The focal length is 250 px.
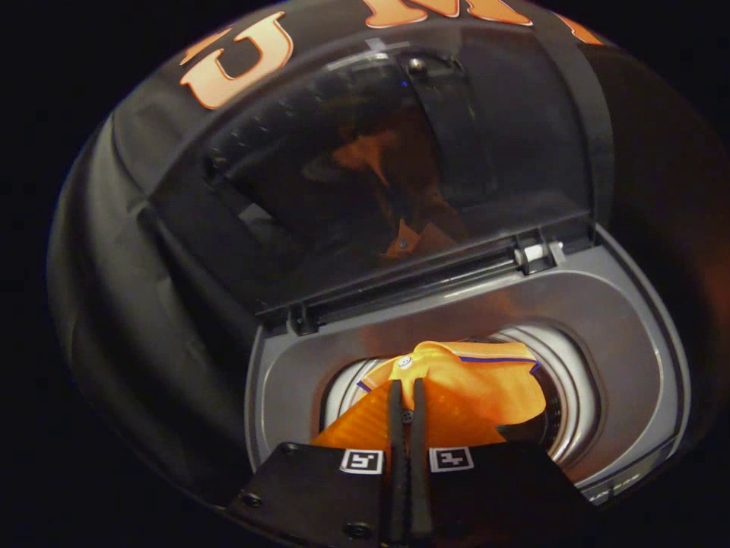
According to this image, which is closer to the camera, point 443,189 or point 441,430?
point 441,430

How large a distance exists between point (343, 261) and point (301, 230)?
0.198 ft

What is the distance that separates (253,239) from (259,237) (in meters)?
0.011

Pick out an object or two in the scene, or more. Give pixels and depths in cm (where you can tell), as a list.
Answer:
- orange shirt (476, 384): 11.5 cm
- grey top-loading washing machine (630, 334)
- control strip (618, 487)

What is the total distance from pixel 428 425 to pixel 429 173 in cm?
21.4

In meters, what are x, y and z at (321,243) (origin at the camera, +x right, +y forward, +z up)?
(-0.048, 0.259, 0.037)

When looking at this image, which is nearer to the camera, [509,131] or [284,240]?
[509,131]

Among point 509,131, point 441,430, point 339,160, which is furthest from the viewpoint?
point 339,160

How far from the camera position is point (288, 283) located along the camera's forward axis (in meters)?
0.301

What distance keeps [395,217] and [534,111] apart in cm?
18.6

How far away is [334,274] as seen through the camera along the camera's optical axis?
0.280 metres

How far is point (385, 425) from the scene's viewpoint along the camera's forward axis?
0.285ft

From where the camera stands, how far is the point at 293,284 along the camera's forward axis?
30.1cm

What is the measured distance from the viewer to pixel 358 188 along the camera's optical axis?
8.56 inches

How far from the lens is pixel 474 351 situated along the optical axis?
0.442 ft

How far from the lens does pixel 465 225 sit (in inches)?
8.70

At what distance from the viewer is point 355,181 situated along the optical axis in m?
0.214

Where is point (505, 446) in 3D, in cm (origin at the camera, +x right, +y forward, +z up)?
(4.4, 5.2, -6.9)
